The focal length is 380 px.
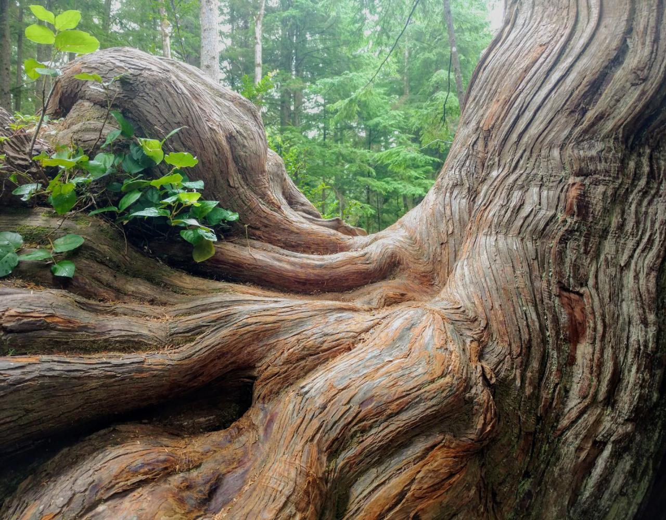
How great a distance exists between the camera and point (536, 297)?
2.01 meters

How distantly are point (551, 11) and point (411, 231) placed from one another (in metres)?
1.90

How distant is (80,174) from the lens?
84.2 inches

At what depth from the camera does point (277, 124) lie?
12.2m

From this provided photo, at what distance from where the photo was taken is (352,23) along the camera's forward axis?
711 centimetres

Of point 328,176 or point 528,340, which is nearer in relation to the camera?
point 528,340

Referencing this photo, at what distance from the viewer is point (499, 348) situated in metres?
1.90

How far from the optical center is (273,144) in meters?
8.24

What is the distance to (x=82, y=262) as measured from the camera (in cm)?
198

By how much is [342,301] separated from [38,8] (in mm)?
2103

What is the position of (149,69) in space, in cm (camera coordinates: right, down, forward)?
(-112, -116, 232)

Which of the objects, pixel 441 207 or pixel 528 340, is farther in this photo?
pixel 441 207

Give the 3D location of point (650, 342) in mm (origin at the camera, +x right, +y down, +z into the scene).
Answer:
(1590, 414, 1901)

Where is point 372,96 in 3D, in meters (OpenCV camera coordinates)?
(0.93, -3.86, 8.98)

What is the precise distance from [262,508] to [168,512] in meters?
0.32

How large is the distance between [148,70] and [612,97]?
281 centimetres

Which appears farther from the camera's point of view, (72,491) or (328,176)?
(328,176)

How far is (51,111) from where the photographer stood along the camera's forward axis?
2791mm

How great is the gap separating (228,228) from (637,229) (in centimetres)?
249

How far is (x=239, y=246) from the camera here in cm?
262

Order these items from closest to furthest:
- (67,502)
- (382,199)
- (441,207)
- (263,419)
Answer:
(67,502), (263,419), (441,207), (382,199)

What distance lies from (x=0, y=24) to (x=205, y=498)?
309 inches

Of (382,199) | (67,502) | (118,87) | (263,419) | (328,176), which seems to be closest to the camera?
(67,502)
